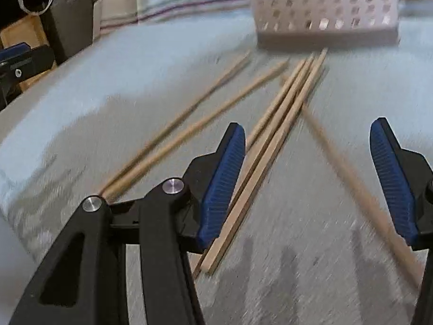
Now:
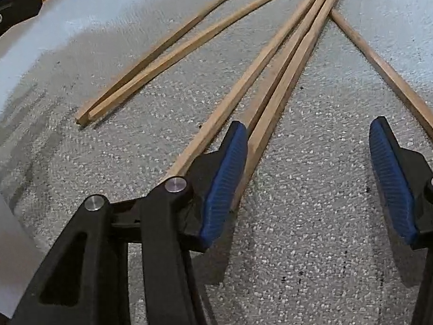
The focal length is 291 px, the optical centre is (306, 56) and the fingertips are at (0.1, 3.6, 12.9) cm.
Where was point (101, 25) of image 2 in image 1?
[106, 105]
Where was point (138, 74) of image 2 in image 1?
[141, 162]
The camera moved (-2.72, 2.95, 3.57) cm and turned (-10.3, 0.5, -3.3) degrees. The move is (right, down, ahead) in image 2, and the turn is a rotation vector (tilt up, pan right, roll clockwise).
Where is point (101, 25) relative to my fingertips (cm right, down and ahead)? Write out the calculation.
In image 1: (106, 105)
Lens distortion: too large to triangulate
Estimated depth ≈ 24.9 cm
Right of the camera ≈ -21.7 cm
Down from the camera ≈ -3.2 cm
Offset = (right, down, depth) - fingertips = (-21.7, -3.2, 24.9) - (0.1, 3.6, 12.9) = (-21.8, -6.8, 12.0) cm
If I closed now, would that point be between the fingertips? no
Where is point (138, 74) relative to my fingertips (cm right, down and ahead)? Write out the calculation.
In image 1: (141, 162)
Lens distortion: too large to triangulate
Estimated depth ≈ 17.3 cm
Right of the camera ≈ -11.4 cm
Down from the camera ≈ 1.3 cm
Offset = (right, down, depth) - fingertips = (-11.4, 1.3, 17.3) - (0.1, 3.6, 12.9) = (-11.5, -2.3, 4.4) cm
If I closed now, would that point be between the fingertips? no
